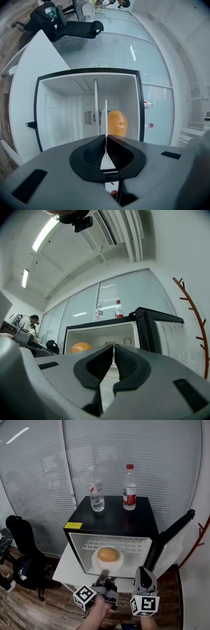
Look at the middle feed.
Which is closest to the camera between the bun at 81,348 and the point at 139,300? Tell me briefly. Closer: the bun at 81,348
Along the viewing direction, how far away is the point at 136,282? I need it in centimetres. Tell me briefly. Maybe 83.9 centimeters.
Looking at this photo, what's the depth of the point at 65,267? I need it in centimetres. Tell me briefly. 171.6 centimeters from the camera.
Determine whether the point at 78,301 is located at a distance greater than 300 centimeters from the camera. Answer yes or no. No
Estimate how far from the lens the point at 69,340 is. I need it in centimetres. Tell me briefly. 33.6 centimeters from the camera.
